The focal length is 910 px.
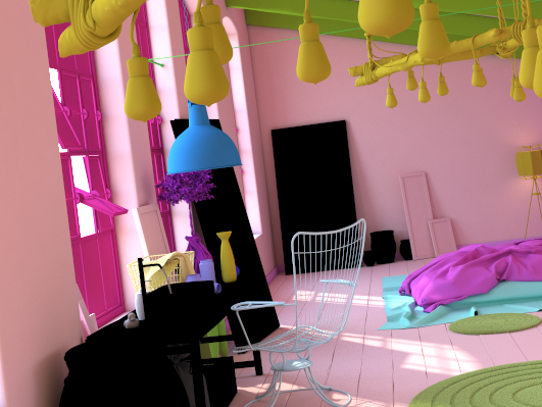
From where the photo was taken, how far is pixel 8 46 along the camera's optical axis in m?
4.72

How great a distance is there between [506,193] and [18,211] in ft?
33.1

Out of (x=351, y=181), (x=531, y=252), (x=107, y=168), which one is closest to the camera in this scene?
(x=107, y=168)

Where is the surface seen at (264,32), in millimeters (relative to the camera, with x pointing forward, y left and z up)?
(13798, 93, 2633)

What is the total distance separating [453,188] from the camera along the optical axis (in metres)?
13.6

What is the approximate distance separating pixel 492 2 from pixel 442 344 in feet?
13.5

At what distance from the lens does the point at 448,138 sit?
13.5 m

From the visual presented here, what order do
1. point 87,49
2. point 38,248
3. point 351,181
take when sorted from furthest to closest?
point 351,181 → point 38,248 → point 87,49

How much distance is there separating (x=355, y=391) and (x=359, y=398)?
0.21 m

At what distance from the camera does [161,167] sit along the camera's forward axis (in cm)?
849

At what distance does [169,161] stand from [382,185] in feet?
26.0

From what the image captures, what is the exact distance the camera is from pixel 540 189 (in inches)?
528

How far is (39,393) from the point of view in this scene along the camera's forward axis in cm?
465

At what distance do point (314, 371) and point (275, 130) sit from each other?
23.1ft

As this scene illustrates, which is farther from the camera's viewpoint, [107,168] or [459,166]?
[459,166]

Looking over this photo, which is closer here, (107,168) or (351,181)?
(107,168)

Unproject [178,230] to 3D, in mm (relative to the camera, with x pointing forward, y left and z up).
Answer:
(8600, 878, -249)

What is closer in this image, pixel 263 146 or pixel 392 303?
pixel 392 303

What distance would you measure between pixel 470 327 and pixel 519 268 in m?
1.42

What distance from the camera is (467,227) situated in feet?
44.6

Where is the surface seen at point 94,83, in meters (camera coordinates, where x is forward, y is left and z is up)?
(6.73, 1.31, 0.90)

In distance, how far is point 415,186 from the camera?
13543mm

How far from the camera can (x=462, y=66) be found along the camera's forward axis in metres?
13.4
